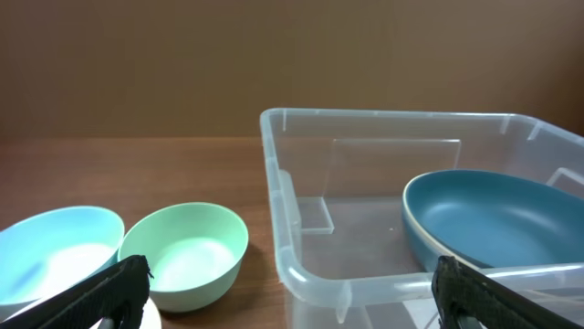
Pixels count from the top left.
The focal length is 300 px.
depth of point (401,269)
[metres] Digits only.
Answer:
0.328
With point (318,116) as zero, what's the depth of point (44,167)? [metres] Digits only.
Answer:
0.096
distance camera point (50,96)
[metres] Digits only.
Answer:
0.524
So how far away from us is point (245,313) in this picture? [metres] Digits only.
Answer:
0.273
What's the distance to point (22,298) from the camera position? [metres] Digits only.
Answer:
0.271
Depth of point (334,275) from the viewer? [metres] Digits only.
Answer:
0.315
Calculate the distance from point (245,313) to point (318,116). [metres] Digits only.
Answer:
0.234
